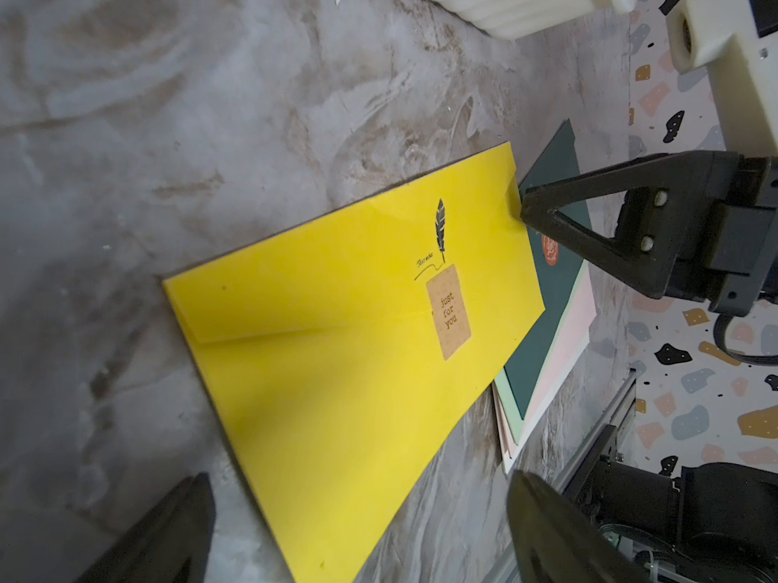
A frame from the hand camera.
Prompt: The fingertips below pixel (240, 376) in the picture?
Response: yes

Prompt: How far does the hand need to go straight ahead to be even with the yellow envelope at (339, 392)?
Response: about 1.4 inches

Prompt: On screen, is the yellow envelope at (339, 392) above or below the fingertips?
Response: above

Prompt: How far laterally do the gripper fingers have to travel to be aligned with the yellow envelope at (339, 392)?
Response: left by 0.3 inches

